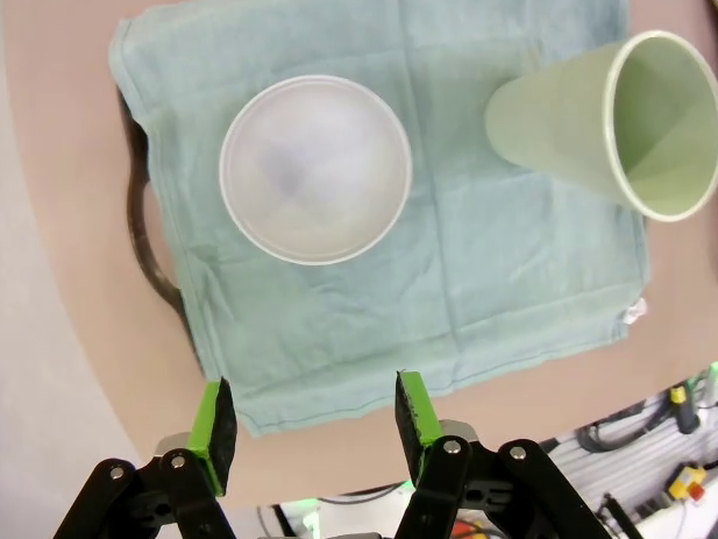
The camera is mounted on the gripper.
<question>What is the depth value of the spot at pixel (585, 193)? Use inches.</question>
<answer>About 12.5 in.</answer>
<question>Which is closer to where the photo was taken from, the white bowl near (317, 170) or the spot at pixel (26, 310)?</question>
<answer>Should be the white bowl near (317, 170).</answer>
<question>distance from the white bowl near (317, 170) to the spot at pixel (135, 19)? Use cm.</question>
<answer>Approximately 18.7 cm.</answer>
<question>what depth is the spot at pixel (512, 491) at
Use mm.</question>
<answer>That's 98 mm.</answer>
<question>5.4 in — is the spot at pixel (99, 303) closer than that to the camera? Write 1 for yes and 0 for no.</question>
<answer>0</answer>
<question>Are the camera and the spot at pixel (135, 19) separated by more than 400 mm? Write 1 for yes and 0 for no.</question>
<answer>0</answer>
